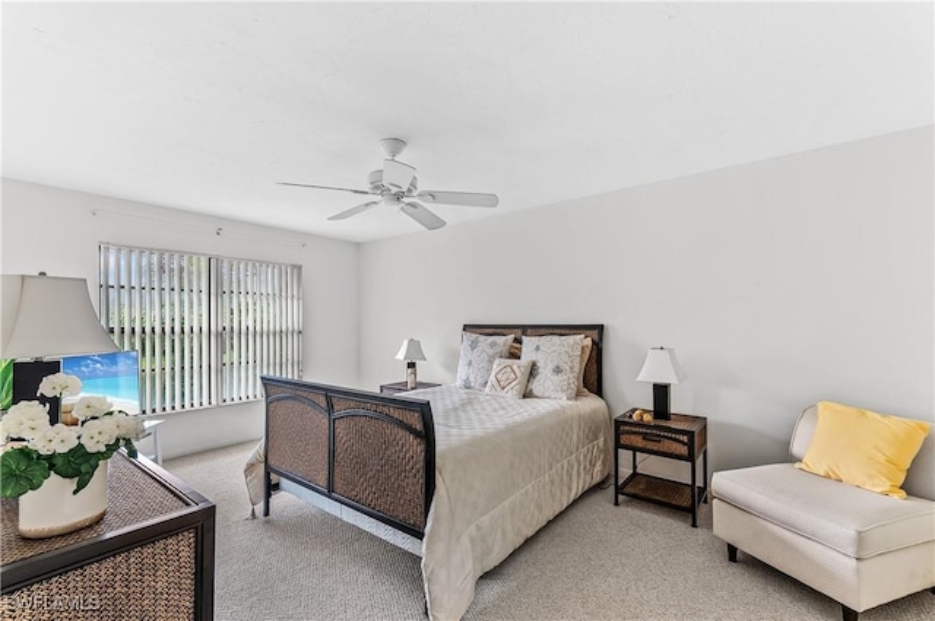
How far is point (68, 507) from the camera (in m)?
1.134
